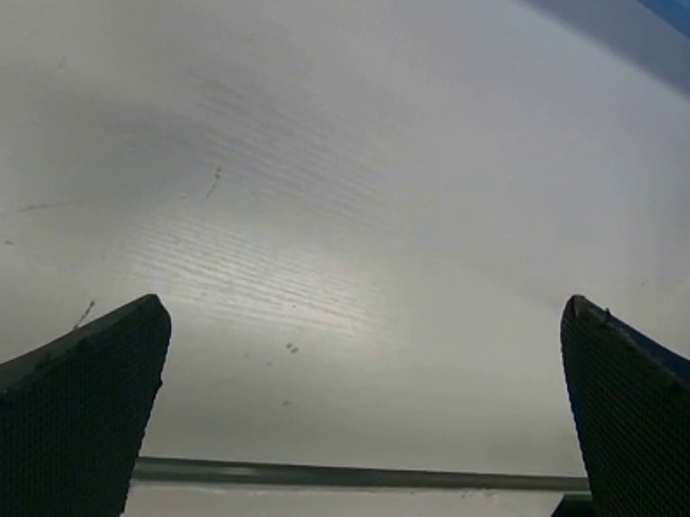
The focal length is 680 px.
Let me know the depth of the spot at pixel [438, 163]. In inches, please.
15.2 in.

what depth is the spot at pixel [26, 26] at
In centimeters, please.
26.6 cm.

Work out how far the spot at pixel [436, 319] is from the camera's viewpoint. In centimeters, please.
44.6 cm.

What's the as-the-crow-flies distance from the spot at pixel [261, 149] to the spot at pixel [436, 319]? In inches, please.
7.0 in.

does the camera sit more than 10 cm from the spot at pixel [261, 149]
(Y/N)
Y.

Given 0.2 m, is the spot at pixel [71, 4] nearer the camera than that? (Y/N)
N.

